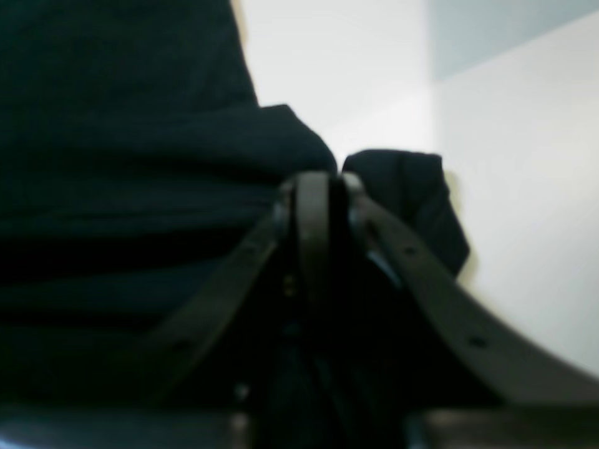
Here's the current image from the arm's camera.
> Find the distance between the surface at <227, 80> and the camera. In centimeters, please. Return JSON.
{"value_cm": 16.3}
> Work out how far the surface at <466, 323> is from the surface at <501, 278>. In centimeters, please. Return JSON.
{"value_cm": 9.9}
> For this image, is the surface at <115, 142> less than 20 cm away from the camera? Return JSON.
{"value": true}
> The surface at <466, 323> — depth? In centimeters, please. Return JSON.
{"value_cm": 5.8}
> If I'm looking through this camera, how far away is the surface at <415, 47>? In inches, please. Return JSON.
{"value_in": 6.8}
